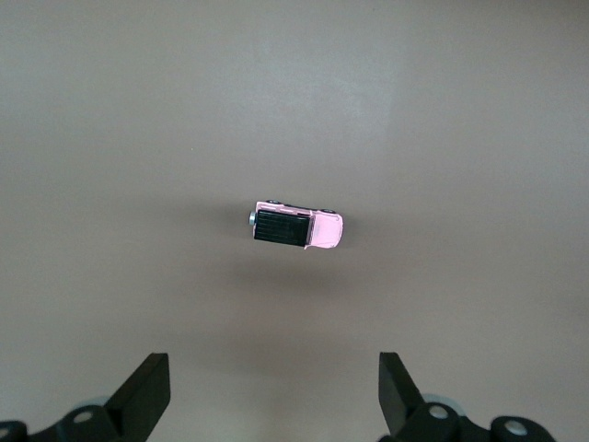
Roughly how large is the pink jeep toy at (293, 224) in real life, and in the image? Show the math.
True span ≈ 13.0 cm
Opposite edges: (249, 217), (342, 233)
Span in pixels = √((342 - 249)² + (233 - 217)²) = 94 px
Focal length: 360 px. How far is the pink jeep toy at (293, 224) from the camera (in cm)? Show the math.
Depth = focal length · true span / span in pixels = 360 · 13.0 / 94 = 49.8 cm
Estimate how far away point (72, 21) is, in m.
0.469
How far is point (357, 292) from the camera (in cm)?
55.1
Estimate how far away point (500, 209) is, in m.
0.524
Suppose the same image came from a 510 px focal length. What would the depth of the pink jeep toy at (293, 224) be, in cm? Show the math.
Depth = focal length · true span / span in pixels = 510 · 13.0 / 94 = 70.5 cm
